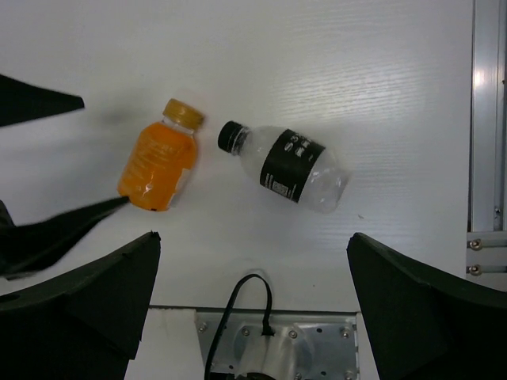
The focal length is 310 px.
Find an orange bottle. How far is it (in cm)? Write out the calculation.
Pixel: (159, 166)
Endpoints: (139, 207), (188, 105)
Size in pixels = √((188 - 139)² + (207 - 105)²) = 113 px
Actual size ≈ 11.7 cm
Depth = focal length · actual size / size in pixels = 310 · 11.7 / 113 = 32.1 cm
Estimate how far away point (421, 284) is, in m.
0.084
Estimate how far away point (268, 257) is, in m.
0.369
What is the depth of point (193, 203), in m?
0.376
